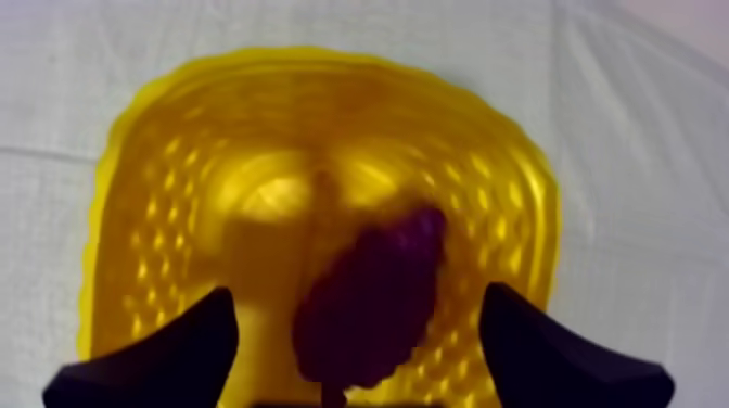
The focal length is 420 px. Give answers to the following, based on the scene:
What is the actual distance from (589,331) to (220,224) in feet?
0.862

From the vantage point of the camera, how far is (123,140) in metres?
0.125

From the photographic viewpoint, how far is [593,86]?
0.278 metres

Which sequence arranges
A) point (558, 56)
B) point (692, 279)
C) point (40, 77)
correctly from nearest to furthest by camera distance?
point (40, 77) < point (558, 56) < point (692, 279)

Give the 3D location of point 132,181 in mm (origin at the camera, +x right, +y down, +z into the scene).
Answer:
(-89, -9, 136)

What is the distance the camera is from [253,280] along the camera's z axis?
0.745ft

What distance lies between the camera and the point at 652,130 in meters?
0.289

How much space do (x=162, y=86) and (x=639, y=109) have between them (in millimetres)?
329

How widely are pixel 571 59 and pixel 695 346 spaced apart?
0.291m

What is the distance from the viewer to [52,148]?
0.692ft

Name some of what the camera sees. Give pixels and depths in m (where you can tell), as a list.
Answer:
- basket [163,195]: 0.161 m
- grapes [369,300]

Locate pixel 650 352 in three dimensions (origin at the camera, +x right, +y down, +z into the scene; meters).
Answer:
(0.232, 0.124, 0.287)

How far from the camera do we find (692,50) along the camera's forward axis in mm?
302

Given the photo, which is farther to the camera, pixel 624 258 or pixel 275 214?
pixel 624 258

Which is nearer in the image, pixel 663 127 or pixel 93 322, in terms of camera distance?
pixel 93 322

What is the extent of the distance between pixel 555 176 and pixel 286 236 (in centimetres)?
18.0

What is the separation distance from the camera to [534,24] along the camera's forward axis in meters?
0.270

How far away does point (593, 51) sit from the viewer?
279 mm
